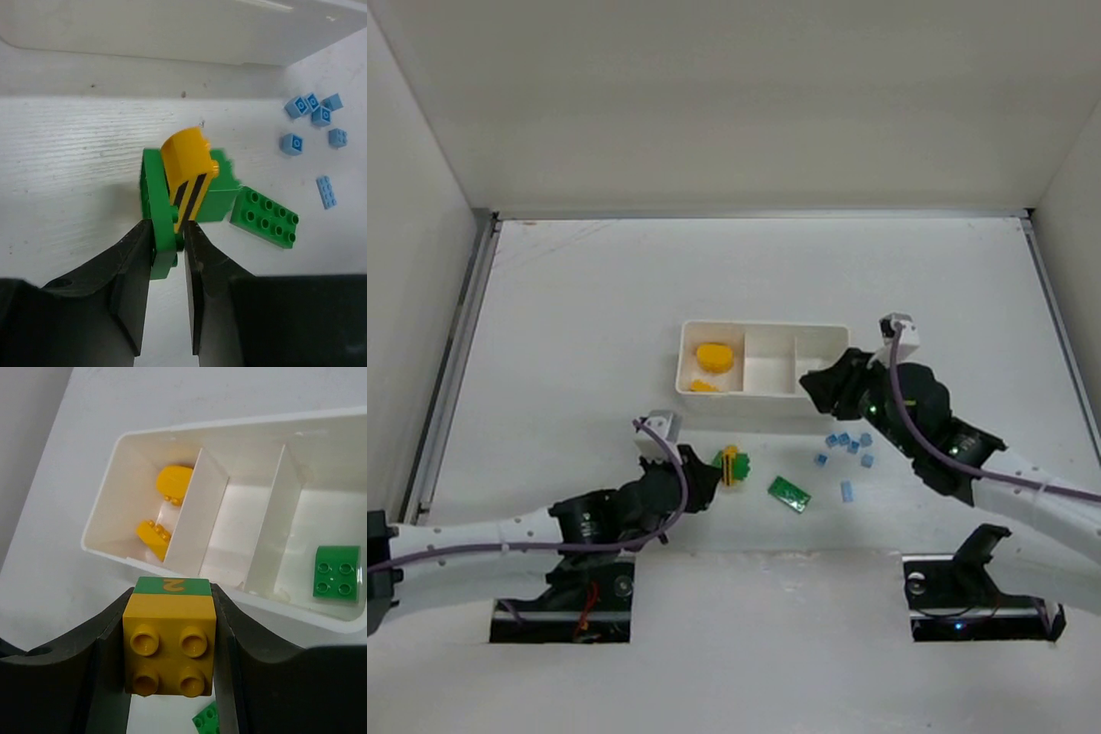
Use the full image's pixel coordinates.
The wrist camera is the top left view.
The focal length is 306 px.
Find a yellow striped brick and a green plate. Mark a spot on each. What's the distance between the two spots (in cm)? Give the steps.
Yellow striped brick: pixel (189, 168), depth ≈ 14.6 cm
Green plate: pixel (268, 218), depth ≈ 24.9 cm
Offset in the image plane ≈ 7.4 cm
Depth offset = 24.9 - 14.6 = 10.3 cm
Distance = sqrt(offset in the image plane^2 + depth offset^2) = sqrt(7.4^2 + 10.3^2) = 12.7 cm
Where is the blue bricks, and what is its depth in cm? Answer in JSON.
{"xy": [311, 109], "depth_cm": 30.0}
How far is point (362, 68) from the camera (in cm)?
38.3
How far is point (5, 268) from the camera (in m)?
0.161
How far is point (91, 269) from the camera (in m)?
0.085
